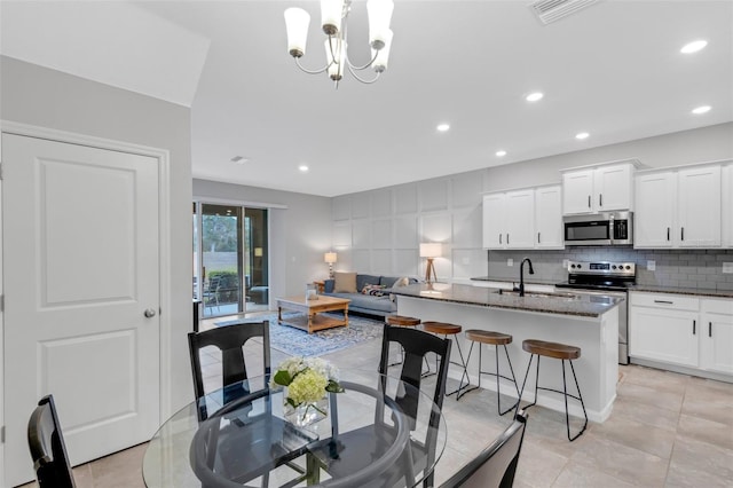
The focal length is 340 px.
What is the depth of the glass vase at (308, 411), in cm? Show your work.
Endpoints: (284, 414), (328, 410)
Physical size ≈ 20.8 cm
Apparent size = √((328 - 284)² + (414 - 410)²) = 44 px
Depth = focal length × physical size / apparent size = 340 × 20.8 / 44 = 160.7 cm
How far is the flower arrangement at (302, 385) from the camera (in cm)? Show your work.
Endpoints: (271, 383), (339, 383)
Physical size ≈ 30.1 cm
Apparent size = 339 - 271 = 68 px
Depth = focal length × physical size / apparent size = 340 × 30.1 / 68 = 150.5 cm
